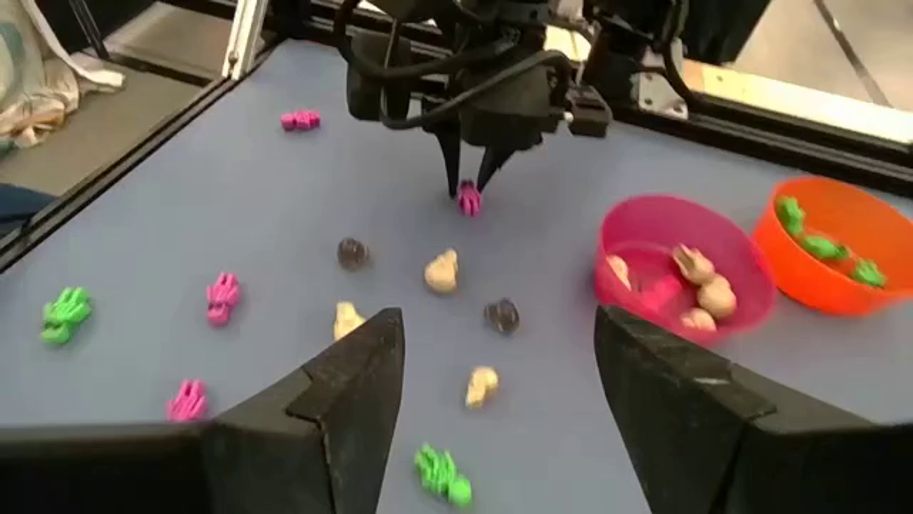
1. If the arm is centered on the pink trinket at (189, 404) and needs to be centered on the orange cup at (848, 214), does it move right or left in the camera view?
right
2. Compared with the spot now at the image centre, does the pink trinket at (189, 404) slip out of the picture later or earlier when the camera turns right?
earlier
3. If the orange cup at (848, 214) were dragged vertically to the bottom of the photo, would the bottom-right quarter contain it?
yes
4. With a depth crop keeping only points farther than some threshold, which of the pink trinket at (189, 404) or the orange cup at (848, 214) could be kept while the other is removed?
the orange cup
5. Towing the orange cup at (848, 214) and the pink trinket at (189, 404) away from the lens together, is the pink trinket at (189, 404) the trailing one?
yes
